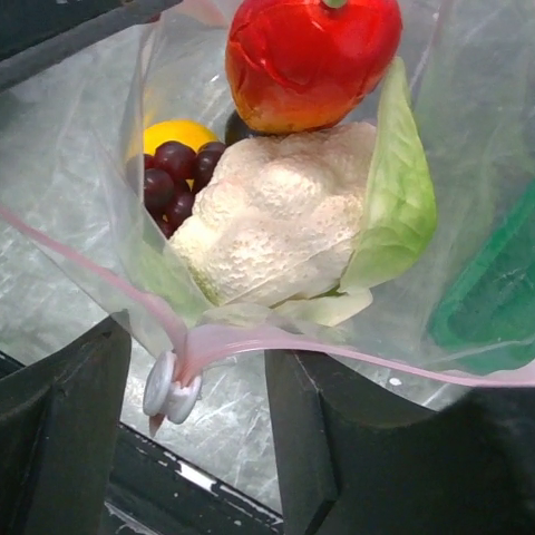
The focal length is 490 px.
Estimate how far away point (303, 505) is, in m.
0.085
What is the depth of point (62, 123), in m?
0.446
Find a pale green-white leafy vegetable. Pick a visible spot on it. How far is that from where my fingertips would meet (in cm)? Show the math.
Where the fingertips would meet: at (197, 326), depth ≈ 14.9 cm
Pale green-white leafy vegetable: at (310, 225), depth ≈ 17.1 cm
Ahead = object depth - fingertip depth = 17.1 - 14.9 = 2.2 cm
Right of the fingertips ≈ 3.9 cm
Down from the fingertips ≈ -3.3 cm
Total distance = sqrt(ahead^2 + right^2 + down^2) = sqrt(2.2^2 + 3.9^2 + (-3.3)^2) = 5.6 cm
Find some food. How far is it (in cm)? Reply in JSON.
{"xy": [303, 71], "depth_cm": 15.9}
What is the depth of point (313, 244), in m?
0.170
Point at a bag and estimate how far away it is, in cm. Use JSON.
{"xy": [521, 301], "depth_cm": 34.7}
